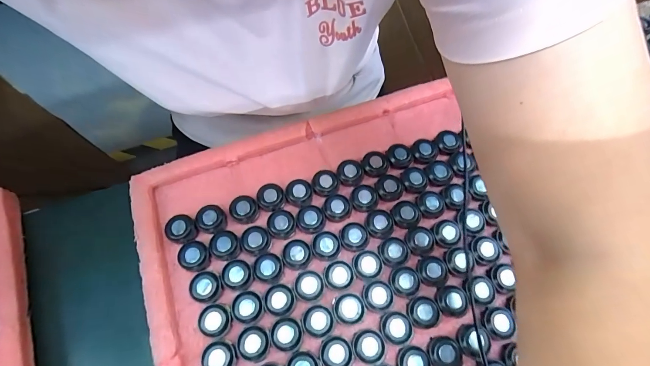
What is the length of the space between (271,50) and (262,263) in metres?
0.196

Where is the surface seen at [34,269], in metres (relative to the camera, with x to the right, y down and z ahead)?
(-0.289, 0.086, 0.324)

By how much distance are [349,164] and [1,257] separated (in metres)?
0.344

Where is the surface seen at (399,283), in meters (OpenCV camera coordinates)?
(0.072, 0.097, 0.315)

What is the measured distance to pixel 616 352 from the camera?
151 mm

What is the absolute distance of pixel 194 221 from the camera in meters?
0.329

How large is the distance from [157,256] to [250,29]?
22.6 centimetres

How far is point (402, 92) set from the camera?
39.6 cm

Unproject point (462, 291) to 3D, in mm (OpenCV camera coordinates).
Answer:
(133, 105, 316)

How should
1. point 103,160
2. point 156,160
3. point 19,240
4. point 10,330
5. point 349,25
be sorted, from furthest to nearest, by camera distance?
point 156,160 > point 103,160 > point 19,240 > point 10,330 > point 349,25

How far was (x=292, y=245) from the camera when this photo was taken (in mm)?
323

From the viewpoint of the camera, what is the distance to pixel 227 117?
0.453 m

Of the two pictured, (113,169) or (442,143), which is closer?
(442,143)

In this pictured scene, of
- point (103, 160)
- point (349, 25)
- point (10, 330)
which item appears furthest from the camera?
point (103, 160)

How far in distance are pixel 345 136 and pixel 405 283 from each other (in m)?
0.178

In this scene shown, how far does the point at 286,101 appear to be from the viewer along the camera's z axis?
33.3 cm

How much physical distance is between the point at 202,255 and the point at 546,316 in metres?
0.277

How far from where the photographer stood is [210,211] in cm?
33.3

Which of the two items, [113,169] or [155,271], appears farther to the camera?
[113,169]

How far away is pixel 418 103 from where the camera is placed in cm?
41.0

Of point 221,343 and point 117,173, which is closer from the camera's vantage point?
point 221,343

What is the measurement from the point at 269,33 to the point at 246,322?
0.259m

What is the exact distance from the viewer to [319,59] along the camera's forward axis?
0.948ft
